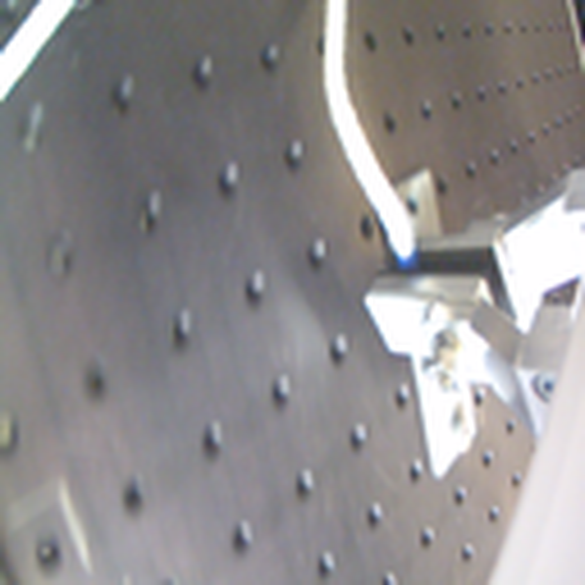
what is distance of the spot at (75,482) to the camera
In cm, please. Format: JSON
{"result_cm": 10.7}
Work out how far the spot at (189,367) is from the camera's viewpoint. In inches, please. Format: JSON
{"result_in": 5.0}
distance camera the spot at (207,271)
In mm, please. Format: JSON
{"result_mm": 131}
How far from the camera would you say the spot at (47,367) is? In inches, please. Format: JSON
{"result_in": 4.1}
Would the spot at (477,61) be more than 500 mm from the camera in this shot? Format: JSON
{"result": false}
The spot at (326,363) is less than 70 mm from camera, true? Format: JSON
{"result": false}
